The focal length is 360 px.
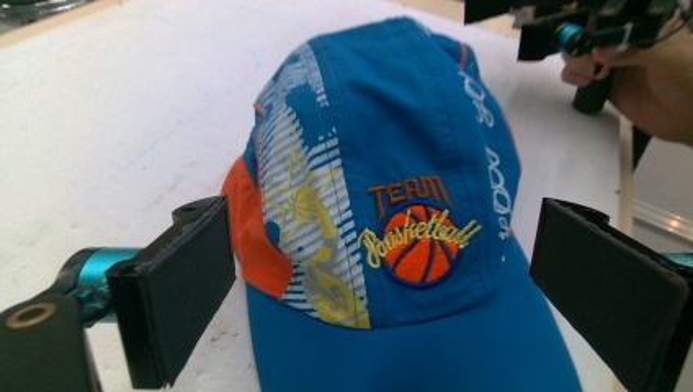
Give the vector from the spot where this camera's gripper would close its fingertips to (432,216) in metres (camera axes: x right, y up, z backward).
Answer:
(0.023, -0.002, -0.025)

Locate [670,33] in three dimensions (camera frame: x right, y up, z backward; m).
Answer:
(0.219, 0.108, -0.236)

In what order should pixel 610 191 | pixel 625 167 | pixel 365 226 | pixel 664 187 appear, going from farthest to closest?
pixel 664 187
pixel 625 167
pixel 610 191
pixel 365 226

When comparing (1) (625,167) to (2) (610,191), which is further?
(1) (625,167)

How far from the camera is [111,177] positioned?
0.761 ft

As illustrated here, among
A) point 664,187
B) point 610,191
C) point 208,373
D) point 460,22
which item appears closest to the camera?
point 208,373

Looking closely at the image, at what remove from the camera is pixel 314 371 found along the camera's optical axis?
147mm

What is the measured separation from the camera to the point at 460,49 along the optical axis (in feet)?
0.556

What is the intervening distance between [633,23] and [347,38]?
0.586 feet

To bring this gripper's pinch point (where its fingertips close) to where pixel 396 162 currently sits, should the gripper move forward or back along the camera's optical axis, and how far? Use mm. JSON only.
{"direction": "forward", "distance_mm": 27}

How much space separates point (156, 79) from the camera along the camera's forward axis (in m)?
0.314

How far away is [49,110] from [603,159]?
43.6cm

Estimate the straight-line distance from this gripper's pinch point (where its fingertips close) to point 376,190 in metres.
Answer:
0.027

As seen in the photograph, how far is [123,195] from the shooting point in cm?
22.2

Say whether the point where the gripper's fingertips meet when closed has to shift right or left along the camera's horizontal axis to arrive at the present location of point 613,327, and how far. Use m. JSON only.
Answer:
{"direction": "right", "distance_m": 0.043}

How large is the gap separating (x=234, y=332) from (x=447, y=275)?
10.4 cm

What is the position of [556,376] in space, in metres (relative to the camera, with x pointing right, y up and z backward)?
(0.094, -0.081, -0.156)

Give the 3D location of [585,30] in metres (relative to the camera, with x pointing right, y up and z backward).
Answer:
(0.149, 0.102, -0.216)

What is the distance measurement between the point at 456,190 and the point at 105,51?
0.368 meters

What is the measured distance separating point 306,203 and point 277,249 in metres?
0.025

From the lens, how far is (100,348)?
16.0 cm

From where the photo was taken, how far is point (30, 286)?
0.584 feet

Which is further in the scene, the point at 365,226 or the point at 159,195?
the point at 159,195

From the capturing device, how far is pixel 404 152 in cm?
14.0

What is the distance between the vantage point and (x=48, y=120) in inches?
10.47

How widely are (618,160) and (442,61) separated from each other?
21.5 centimetres

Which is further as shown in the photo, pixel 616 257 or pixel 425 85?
pixel 425 85
